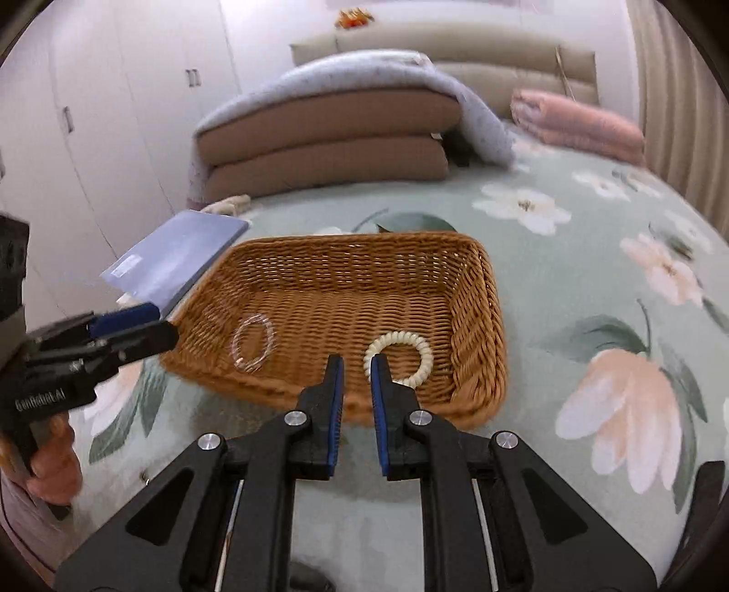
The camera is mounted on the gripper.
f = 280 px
Input: Compared with the surface at column 567, row 139, is the surface at column 430, row 226 closer to the camera? (yes/no)
Output: Yes
Input: Camera-to-surface at column 427, row 298 range in cm?
Output: Roughly 28.2 cm
Input: From where this photo was taken, how far away is the surface at column 524, row 325 in cm?
Output: Roughly 24.7 cm
Input: For this image, determine the depth of the surface at column 314, row 404. (in cm)
Output: Roughly 8.5 cm
Input: Say the depth of the surface at column 443, row 330. (in cm)
Output: Roughly 25.0 cm
Input: In this image, is the surface at column 246, row 366 over 30 cm away from the camera? (yes/no)
Output: No
